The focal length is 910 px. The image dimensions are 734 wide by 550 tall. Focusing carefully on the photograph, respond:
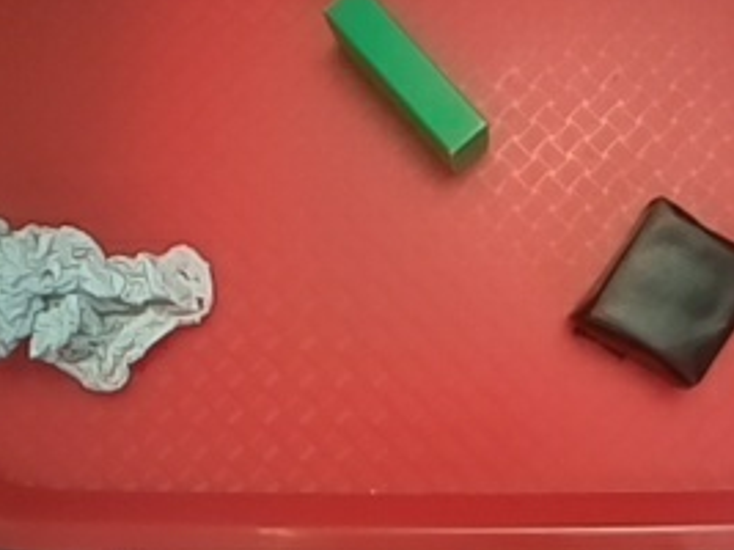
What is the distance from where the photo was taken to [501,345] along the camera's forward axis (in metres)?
0.307

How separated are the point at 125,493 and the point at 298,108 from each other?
0.142m

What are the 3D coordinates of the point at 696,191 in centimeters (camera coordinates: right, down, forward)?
(11.2, -2.9, 30.1)

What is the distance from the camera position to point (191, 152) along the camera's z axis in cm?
32.8

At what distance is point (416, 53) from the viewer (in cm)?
30.1

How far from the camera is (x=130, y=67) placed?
334mm

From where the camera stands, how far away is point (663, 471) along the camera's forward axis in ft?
0.963

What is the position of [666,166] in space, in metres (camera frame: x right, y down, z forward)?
(0.102, -0.038, 0.304)

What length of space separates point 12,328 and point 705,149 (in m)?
0.239

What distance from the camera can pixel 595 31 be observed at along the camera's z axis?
12.26 inches

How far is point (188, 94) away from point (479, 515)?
0.176 meters

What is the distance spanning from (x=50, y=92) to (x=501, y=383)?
18.9cm

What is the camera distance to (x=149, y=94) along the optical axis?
33.2 centimetres

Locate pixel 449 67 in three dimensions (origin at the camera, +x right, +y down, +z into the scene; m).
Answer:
(0.028, -0.073, 0.318)

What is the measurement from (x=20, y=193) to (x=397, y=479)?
0.538 feet

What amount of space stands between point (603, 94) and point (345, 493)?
0.163 metres

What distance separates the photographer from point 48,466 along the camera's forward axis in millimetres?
323

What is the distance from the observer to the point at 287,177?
0.322m
